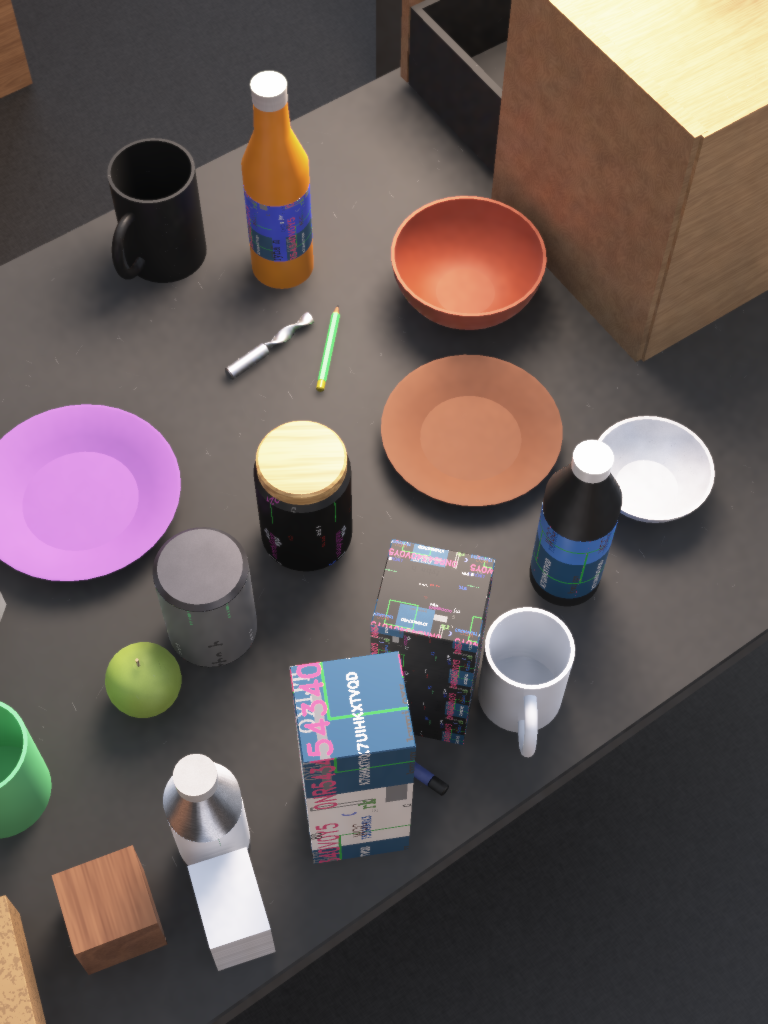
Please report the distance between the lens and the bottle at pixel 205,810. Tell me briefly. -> 100.7cm, roughly.
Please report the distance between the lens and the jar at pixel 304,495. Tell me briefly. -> 114.2cm, roughly.
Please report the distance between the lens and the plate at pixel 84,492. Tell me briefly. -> 128.1cm, roughly.
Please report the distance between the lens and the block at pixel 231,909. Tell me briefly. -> 103.6cm, roughly.
